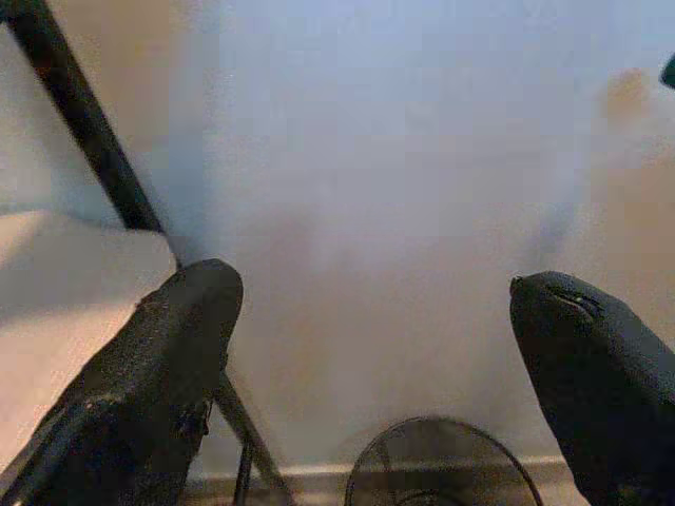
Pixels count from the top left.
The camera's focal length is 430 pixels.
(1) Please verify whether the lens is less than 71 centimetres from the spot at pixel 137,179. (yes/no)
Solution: Yes
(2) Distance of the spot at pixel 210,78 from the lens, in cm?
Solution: Around 30.5 centimetres
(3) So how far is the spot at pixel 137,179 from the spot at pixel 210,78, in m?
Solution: Around 0.113 metres
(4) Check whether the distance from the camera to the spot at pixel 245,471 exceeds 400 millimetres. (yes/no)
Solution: Yes
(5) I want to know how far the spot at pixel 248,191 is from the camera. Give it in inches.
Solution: Around 14.6 inches
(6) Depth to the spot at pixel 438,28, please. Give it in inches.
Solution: Around 11.1 inches
